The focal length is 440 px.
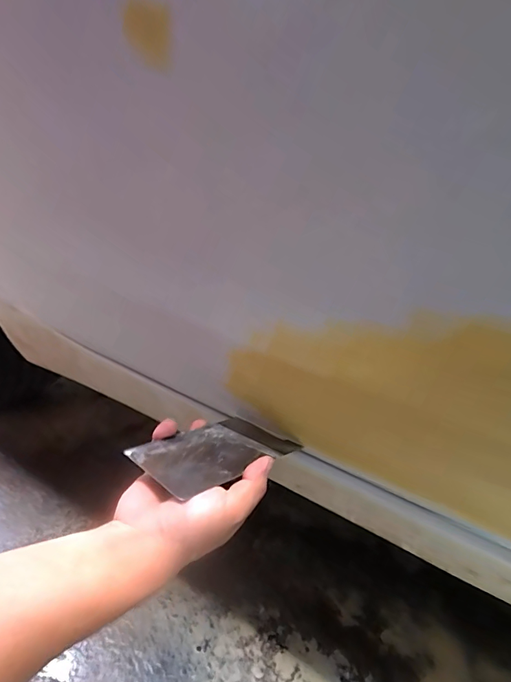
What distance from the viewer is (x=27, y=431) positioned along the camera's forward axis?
2.910ft

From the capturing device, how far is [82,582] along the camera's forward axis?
23.0 centimetres

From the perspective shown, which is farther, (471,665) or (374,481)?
(471,665)

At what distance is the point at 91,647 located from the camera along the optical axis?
0.464 meters

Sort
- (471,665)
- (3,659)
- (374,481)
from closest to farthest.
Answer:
(3,659)
(374,481)
(471,665)

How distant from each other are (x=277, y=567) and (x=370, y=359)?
0.443 m

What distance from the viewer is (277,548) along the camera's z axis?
62.4 cm

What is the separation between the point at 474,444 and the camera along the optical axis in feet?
0.897

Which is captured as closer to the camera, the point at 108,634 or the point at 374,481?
the point at 374,481

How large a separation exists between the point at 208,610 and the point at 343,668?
0.618 feet

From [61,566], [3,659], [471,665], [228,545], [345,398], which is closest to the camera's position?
[3,659]

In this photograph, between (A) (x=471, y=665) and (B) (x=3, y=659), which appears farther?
(A) (x=471, y=665)

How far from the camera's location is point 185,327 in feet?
1.262

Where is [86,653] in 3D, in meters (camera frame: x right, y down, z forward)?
(-0.211, 0.390, 0.457)

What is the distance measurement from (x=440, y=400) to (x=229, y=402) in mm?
200

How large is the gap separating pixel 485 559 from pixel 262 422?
0.216 meters

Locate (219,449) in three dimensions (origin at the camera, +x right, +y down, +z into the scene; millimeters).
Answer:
(-30, 95, 348)

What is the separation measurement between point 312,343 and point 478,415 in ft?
0.385

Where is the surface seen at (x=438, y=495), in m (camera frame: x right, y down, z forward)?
(0.140, 0.122, 0.316)

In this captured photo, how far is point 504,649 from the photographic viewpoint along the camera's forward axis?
1.595 feet

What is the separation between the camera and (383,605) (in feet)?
1.773

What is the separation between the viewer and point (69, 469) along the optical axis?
2.590 ft

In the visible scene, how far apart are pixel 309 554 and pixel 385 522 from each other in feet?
0.975
